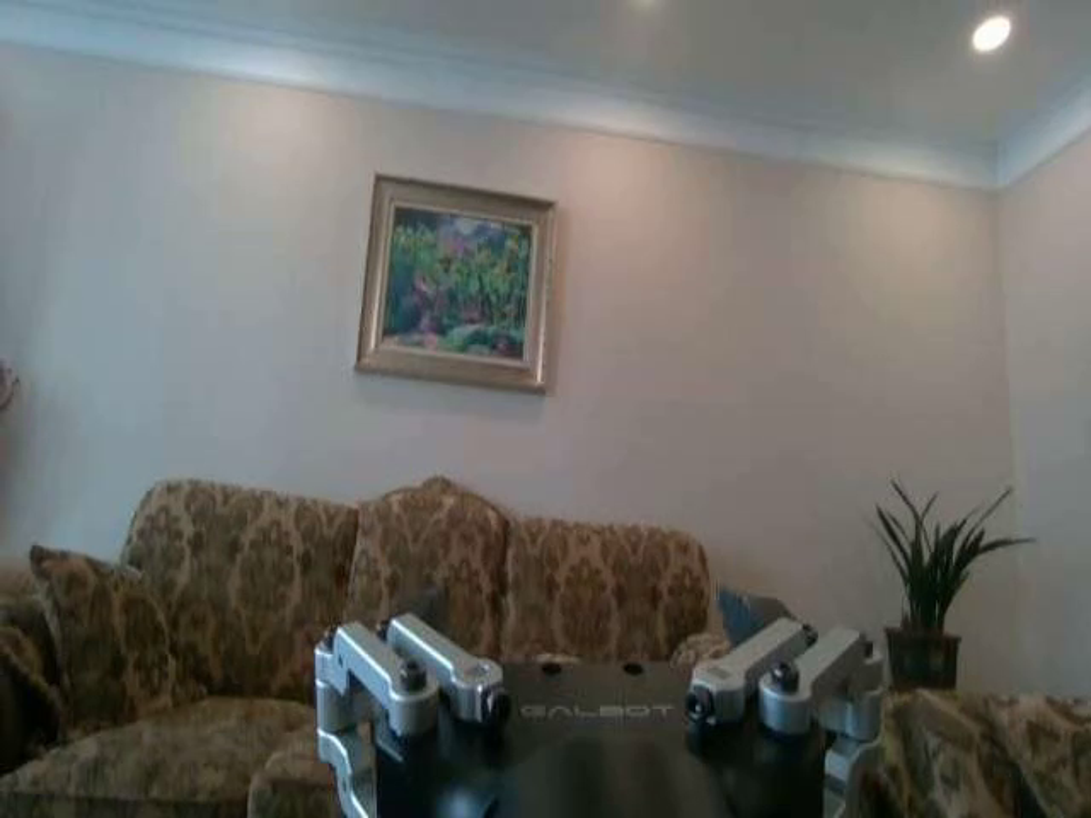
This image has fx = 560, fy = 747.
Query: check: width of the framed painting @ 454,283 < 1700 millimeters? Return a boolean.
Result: true
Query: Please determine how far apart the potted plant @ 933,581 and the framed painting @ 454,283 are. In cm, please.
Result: approximately 212.4 centimeters
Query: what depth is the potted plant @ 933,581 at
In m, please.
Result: approximately 2.134 meters
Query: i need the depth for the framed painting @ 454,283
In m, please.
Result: approximately 2.377 meters
